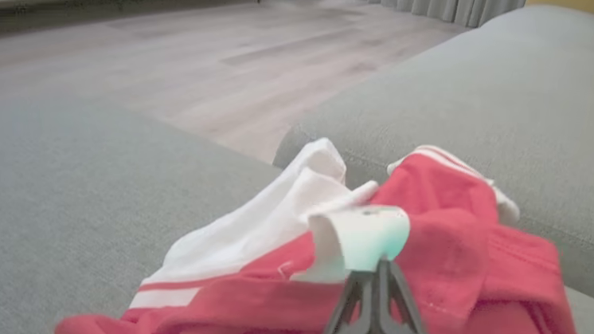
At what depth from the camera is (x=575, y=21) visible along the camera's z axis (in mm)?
1651

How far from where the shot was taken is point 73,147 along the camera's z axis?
15.32 inches

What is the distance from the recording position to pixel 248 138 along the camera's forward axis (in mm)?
1278

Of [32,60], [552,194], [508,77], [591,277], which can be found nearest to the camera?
[591,277]

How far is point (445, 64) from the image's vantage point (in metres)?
0.78

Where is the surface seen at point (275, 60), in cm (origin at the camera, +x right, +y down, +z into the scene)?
(-9.0, -48.6, 200.0)

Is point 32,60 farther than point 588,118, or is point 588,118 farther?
point 32,60

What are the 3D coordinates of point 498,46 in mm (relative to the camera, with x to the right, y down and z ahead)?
(497, -302, 965)

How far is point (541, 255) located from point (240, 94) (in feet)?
4.88

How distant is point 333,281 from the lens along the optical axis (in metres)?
0.12

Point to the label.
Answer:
[357,239]

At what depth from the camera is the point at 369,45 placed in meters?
2.44

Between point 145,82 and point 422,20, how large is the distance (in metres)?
2.50

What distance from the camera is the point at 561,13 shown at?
1.86 meters

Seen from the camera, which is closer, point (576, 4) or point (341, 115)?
point (341, 115)

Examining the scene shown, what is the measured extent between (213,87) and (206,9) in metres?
1.39

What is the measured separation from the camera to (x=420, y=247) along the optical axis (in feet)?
0.46

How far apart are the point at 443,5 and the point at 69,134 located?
11.905 ft
